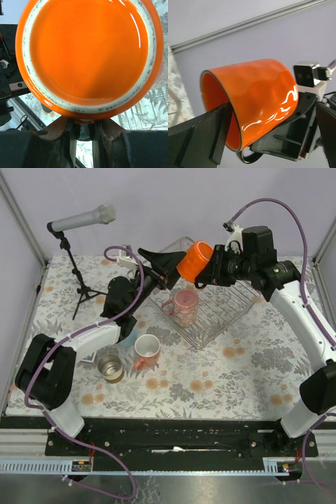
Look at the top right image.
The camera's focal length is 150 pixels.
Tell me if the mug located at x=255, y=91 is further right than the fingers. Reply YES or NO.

NO

